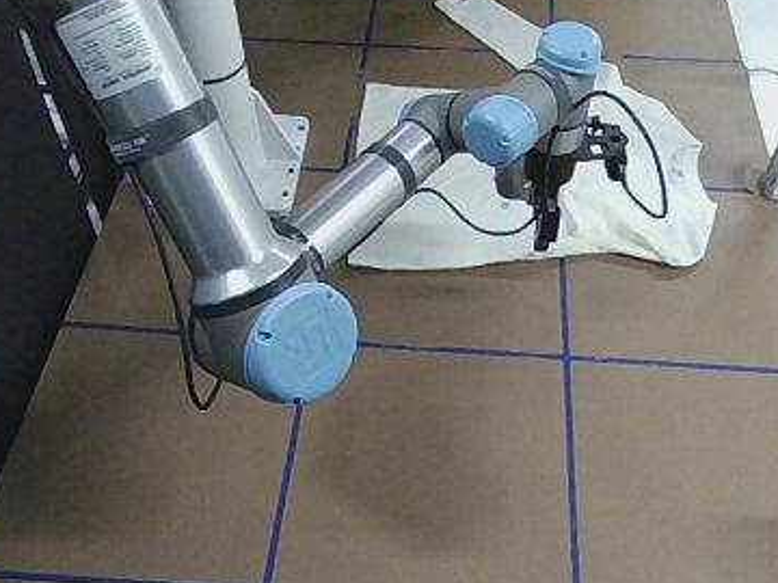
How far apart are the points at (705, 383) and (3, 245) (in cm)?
106.5
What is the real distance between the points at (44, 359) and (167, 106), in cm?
74.5
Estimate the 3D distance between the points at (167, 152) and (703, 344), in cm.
89.9
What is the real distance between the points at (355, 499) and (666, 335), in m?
0.558
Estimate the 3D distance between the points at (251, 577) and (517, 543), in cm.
35.1
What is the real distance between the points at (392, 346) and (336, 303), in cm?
51.8
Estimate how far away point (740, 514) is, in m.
1.084
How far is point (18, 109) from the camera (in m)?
1.177
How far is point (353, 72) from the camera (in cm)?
165.3
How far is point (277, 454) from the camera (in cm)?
113.7
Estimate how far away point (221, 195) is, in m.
0.675
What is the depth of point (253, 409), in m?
1.183
